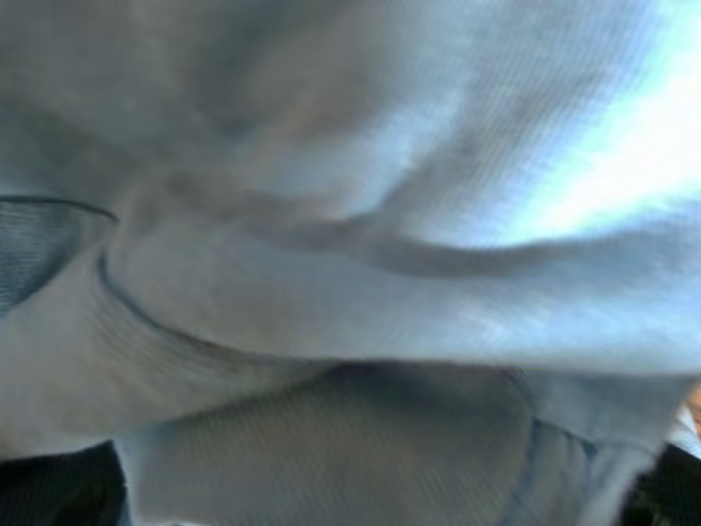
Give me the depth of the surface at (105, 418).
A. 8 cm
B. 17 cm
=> A.
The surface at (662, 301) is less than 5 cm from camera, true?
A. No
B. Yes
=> A.
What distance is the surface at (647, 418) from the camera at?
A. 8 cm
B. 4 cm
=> A.
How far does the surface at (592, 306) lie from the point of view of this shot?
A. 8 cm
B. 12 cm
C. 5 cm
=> A.
